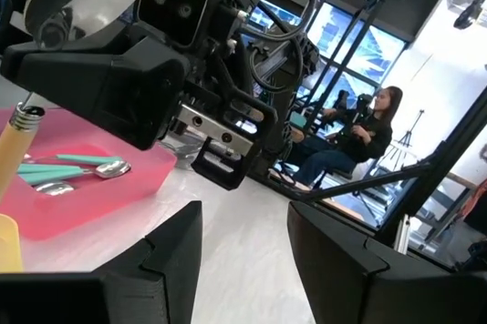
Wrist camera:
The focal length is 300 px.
In which direction and by how much should the end effector translate sideways to align with the pink tray at (46, 214)? 7.4 inches to the left
How far does the arm still need to advance before the fingertips are even with the pink tray at (46, 214)? around 6.6 inches
